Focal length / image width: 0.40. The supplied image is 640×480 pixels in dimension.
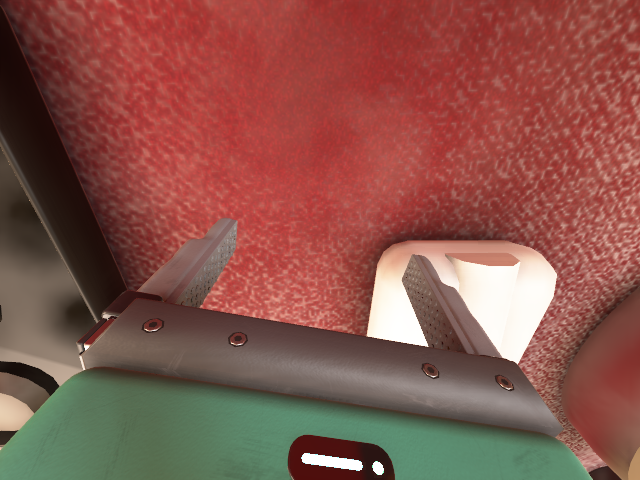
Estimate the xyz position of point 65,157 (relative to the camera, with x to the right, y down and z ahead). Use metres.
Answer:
(-0.163, -0.053, 0.175)

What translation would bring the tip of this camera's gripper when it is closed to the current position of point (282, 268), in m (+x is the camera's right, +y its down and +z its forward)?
(-0.034, 0.017, 0.068)

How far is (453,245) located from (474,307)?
1.82 inches

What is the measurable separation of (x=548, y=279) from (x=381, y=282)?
4.41 inches

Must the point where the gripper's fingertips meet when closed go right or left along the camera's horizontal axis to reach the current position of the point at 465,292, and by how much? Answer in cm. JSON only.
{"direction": "right", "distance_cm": 9.4}

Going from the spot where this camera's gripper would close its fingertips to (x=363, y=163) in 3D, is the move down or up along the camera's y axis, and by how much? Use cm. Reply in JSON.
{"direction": "up", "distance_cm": 6.2}

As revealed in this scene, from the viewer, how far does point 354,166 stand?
0.198 m

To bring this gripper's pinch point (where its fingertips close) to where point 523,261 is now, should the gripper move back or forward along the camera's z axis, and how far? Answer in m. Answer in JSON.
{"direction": "forward", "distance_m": 0.025}

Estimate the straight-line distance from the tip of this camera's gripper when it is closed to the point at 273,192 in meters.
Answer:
0.067

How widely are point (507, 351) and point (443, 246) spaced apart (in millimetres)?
98

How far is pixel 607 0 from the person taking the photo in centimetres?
16.3

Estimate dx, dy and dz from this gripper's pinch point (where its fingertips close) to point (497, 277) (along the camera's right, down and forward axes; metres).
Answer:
(0.109, 0.017, 0.007)

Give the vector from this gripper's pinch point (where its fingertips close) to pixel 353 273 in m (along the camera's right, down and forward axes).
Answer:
(0.027, 0.023, 0.076)

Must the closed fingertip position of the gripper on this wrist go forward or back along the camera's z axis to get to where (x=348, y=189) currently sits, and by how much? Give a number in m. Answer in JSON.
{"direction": "forward", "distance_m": 0.040}

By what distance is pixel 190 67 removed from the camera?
0.164 metres

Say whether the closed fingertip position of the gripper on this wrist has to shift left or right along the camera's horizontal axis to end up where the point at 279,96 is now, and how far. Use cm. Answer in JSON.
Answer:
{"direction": "left", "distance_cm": 2.8}

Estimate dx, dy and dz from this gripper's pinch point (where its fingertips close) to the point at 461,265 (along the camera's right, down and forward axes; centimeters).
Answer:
(9.0, 1.0, 1.3)

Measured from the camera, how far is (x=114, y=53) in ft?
0.520

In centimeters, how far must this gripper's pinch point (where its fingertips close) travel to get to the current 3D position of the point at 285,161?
7.3

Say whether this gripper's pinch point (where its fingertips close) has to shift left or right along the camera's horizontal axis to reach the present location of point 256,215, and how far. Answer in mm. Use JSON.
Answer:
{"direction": "left", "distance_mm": 51}
